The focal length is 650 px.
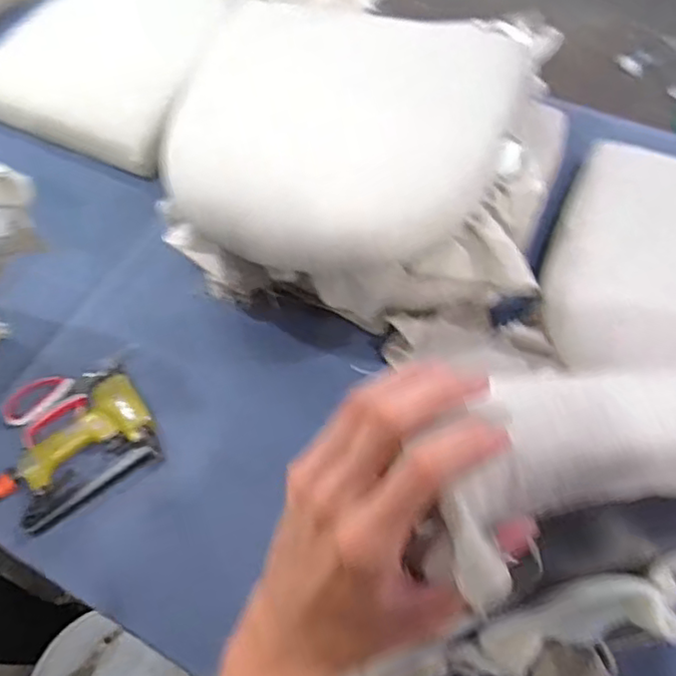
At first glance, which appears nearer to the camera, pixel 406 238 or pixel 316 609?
pixel 316 609

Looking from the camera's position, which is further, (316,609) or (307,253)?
(307,253)

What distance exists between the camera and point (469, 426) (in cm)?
26.4

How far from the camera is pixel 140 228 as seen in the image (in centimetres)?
101.9

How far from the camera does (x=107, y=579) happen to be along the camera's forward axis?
2.481ft

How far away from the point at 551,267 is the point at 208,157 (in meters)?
0.485

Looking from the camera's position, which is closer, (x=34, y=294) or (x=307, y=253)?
(x=307, y=253)

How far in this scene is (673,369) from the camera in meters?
0.777

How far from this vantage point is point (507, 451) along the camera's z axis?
28.0cm

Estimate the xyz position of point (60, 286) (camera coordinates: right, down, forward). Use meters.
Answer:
(-0.426, -0.079, 0.973)

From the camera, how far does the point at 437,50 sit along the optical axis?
0.843 metres

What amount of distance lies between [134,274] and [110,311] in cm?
7.1

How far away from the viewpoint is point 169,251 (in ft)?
3.317

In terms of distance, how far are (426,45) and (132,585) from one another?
76.5cm

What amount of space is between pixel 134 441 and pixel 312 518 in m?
0.590

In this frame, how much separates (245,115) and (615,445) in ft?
2.117

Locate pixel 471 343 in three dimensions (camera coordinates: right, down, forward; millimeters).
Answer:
(179, 7, 887)

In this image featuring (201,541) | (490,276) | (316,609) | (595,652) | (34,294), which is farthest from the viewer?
(34,294)

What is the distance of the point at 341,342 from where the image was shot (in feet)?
2.995

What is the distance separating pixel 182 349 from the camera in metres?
0.923

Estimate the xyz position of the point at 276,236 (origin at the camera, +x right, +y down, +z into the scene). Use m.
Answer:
(-0.080, -0.129, 0.822)

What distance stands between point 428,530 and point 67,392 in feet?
2.341

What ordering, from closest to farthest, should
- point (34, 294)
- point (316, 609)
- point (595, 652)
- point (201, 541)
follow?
point (316, 609) → point (595, 652) → point (201, 541) → point (34, 294)
